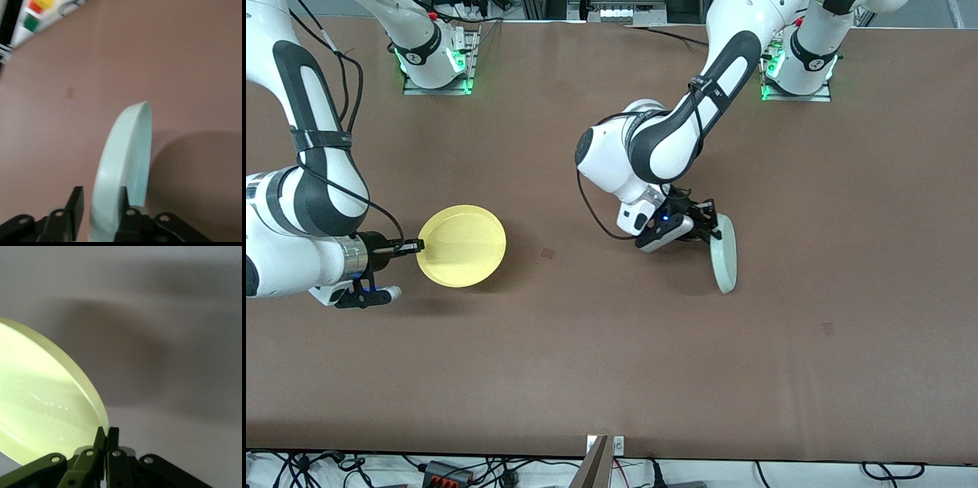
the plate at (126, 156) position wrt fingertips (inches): 0.9 right, then 1.4 up, then 0.2 back
